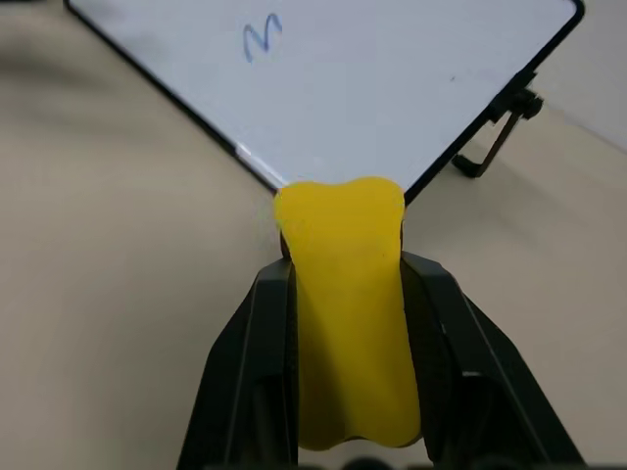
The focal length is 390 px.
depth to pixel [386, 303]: 89 millimeters
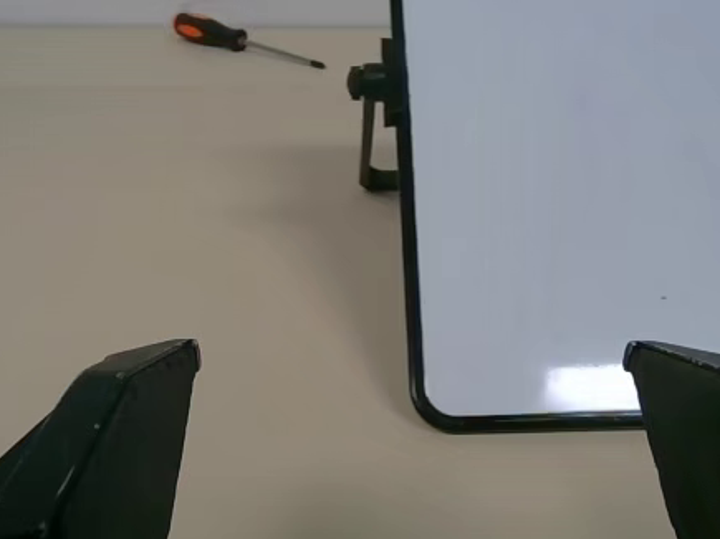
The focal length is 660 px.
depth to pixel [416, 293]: 219 millimeters
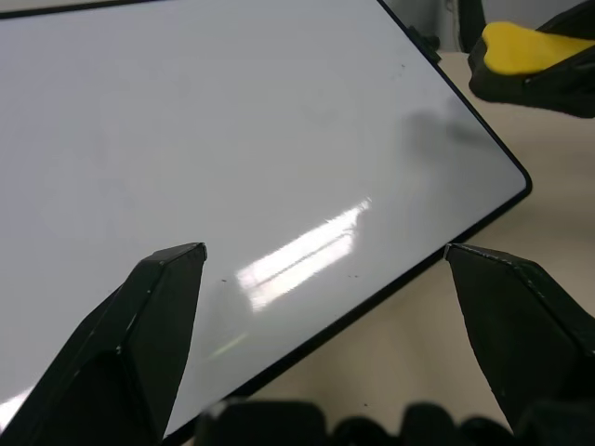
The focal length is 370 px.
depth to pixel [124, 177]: 151 millimeters
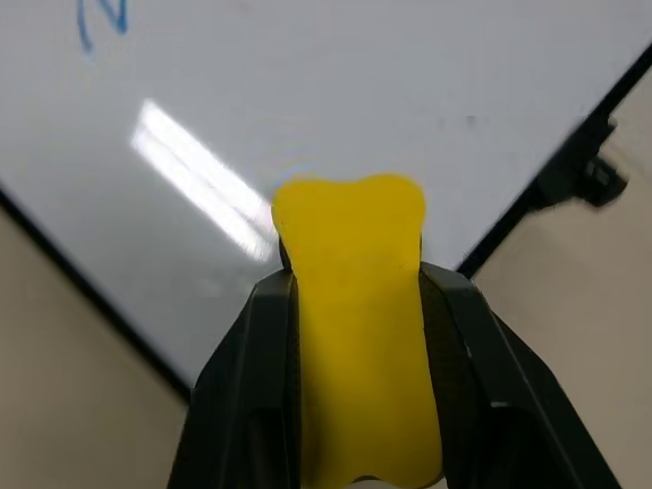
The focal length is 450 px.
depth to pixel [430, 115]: 127 millimeters
